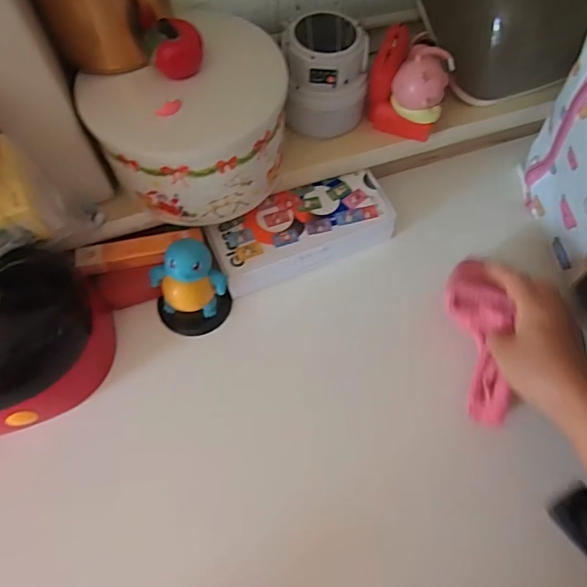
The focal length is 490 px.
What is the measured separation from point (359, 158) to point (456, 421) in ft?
0.955

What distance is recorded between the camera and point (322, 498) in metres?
0.492

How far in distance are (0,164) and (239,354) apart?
0.266 m

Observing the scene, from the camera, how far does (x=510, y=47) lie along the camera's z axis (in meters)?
0.457

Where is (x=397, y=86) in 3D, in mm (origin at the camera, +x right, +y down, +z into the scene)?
(98, -195, 457)

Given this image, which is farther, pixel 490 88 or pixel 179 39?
pixel 490 88

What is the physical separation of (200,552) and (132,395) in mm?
156

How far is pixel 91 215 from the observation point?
466mm

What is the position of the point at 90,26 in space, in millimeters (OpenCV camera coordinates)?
(-157, -207, 383)

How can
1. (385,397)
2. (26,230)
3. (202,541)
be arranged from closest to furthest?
1. (26,230)
2. (202,541)
3. (385,397)

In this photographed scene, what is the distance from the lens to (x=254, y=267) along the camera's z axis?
1.577 feet

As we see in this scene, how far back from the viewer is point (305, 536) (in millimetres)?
479

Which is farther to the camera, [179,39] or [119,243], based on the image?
[119,243]

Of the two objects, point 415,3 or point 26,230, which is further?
point 415,3

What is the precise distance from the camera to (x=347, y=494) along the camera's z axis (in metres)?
0.492

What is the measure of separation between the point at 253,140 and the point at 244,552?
0.371 metres

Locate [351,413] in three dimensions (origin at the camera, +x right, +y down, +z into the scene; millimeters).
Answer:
(61, 123, 510)

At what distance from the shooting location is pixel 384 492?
0.491 meters

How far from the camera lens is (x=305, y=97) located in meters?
0.465

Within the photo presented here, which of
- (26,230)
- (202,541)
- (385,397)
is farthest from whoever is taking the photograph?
(385,397)

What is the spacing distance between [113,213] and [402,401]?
34.0cm

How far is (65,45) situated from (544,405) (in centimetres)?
46.5

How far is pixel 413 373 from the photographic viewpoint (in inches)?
19.99
